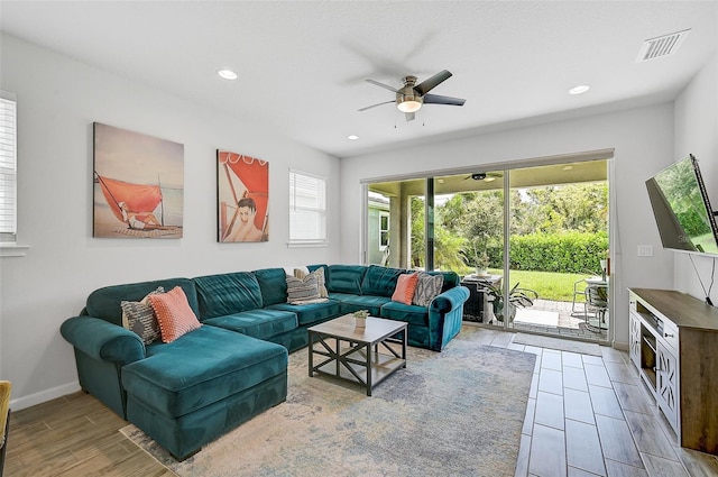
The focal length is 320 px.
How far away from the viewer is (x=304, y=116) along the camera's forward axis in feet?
13.1

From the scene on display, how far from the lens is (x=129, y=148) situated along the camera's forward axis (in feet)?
9.96

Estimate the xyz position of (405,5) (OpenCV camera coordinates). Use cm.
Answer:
(30, -151, 207)

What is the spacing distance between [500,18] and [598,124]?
259cm

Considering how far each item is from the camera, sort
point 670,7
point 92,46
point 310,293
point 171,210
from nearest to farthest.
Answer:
point 670,7
point 92,46
point 171,210
point 310,293

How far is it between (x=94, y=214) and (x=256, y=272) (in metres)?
1.78

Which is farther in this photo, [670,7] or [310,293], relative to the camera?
[310,293]

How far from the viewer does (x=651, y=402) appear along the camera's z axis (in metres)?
2.55

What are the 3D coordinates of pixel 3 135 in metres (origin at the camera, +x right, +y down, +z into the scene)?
(-2.67, -0.78, 2.40)

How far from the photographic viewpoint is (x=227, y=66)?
112 inches

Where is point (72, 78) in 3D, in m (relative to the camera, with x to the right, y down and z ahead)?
(-2.44, -1.37, 2.72)

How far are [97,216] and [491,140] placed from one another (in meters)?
4.74

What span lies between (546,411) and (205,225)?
12.5ft

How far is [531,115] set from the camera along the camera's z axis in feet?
12.8

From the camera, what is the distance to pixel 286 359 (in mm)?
2537

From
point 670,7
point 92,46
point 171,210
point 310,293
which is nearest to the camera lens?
point 670,7

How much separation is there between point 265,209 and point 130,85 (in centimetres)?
197

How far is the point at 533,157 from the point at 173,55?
423 cm

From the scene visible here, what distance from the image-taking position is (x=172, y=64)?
2.80m

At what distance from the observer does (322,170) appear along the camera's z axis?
5664 mm

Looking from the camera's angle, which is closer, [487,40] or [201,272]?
[487,40]

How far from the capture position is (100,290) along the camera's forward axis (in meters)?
2.72

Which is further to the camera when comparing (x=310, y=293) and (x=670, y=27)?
(x=310, y=293)
